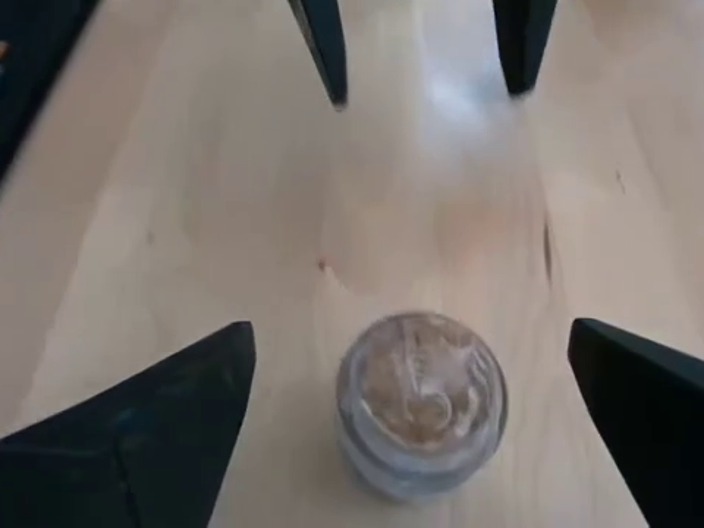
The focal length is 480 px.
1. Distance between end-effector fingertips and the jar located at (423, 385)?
Approximately 0.9 cm.
